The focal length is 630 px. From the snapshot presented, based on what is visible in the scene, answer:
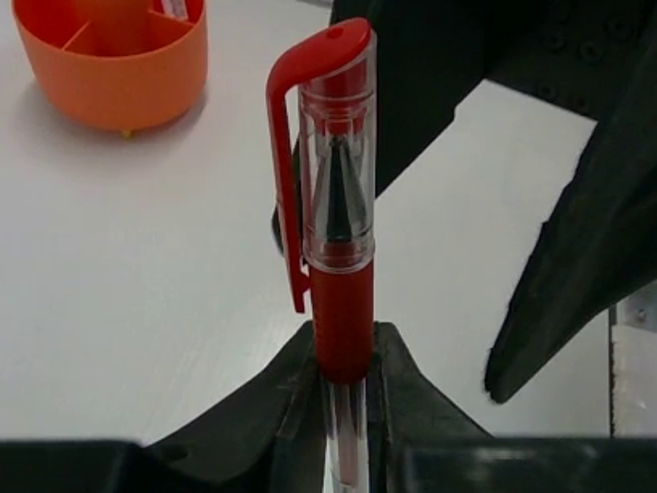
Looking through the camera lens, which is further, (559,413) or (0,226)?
(0,226)

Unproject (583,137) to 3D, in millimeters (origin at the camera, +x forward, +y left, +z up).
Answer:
(631, -261, 111)

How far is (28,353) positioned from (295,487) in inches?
16.00

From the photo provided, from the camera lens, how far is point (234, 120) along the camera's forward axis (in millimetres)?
589

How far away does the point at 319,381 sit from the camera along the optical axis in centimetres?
11.8

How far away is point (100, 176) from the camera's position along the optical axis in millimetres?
534

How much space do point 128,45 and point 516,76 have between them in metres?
0.436

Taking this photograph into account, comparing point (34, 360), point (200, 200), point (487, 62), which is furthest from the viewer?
point (200, 200)

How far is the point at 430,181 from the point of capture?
0.571 meters

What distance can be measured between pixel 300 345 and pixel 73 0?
0.471 meters

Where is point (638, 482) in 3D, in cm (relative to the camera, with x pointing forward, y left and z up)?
(3.2, -1.7, -1.3)

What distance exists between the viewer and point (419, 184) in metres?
0.567

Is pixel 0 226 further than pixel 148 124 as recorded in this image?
No

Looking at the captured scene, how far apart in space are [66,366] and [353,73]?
0.418 metres

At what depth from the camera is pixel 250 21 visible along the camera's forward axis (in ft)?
2.228

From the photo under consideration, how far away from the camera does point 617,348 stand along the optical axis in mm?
483

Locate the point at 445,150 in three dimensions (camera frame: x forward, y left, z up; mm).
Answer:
(596, -111, 91)

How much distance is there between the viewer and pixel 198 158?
0.557m

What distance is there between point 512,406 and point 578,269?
0.379 metres

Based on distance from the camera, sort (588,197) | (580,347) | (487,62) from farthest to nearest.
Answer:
(580,347) → (487,62) → (588,197)

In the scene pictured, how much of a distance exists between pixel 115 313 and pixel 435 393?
401 millimetres

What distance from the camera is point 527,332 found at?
0.338 ft

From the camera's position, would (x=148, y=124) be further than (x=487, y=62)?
Yes
